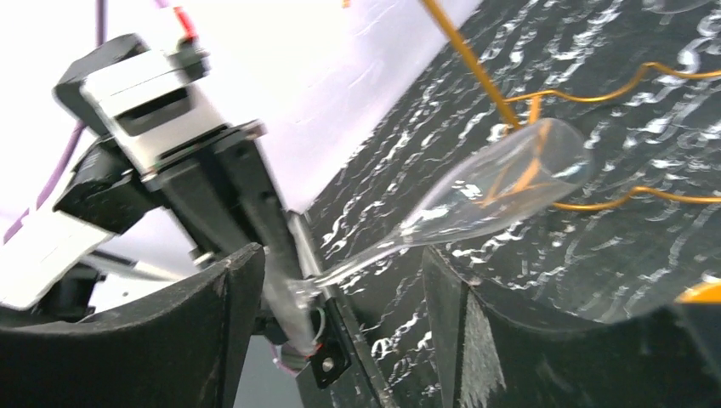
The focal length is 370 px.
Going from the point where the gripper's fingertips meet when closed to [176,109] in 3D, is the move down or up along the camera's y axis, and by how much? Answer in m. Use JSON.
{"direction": "up", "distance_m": 0.073}

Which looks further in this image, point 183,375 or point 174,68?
point 174,68

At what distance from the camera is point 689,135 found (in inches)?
14.75

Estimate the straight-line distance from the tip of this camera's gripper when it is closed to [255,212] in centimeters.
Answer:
10.5

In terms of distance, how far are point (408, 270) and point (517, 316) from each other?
0.48 metres

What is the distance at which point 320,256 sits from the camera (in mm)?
704

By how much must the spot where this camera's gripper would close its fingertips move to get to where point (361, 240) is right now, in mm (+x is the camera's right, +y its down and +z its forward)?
(9, 39, 497)

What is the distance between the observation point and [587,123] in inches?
17.87

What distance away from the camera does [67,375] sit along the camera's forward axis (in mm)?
51

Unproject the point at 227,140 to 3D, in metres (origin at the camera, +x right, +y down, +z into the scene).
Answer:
(-0.082, -0.041, 0.225)

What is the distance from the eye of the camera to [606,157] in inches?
16.57

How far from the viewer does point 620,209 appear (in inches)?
15.32

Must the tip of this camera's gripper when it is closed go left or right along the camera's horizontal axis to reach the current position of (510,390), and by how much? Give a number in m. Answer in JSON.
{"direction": "right", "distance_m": 0.034}

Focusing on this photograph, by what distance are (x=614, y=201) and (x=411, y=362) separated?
0.31 metres

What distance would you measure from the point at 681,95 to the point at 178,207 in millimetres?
508

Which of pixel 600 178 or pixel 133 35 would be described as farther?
pixel 600 178

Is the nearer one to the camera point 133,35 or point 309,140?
point 133,35

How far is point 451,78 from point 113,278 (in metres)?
0.61

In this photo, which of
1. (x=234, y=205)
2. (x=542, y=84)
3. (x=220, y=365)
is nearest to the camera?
(x=220, y=365)

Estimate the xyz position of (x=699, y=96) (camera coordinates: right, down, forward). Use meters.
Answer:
(0.355, -0.117, 0.384)

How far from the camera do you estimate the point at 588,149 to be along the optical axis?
17.29 inches

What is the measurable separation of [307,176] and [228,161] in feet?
1.90

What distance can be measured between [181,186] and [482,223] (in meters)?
0.18

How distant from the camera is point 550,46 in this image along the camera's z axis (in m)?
0.54

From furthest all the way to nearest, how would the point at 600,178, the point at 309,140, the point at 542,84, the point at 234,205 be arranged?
the point at 309,140 → the point at 542,84 → the point at 600,178 → the point at 234,205

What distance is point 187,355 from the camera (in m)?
0.08

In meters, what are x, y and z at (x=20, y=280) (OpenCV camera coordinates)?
(-0.338, 0.072, 0.362)
